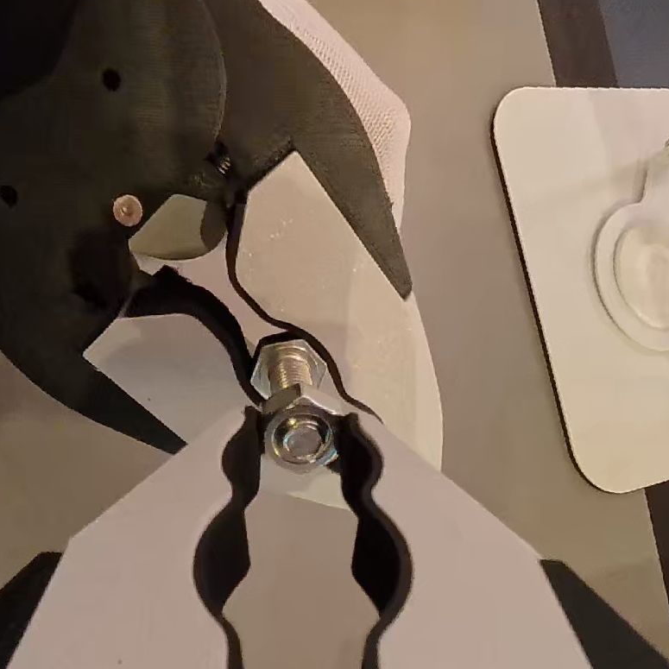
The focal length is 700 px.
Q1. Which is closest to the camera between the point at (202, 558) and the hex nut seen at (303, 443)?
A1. the point at (202, 558)

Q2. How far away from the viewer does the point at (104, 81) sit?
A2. 0.140 m

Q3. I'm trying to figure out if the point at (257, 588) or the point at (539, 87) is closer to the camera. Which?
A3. the point at (257, 588)

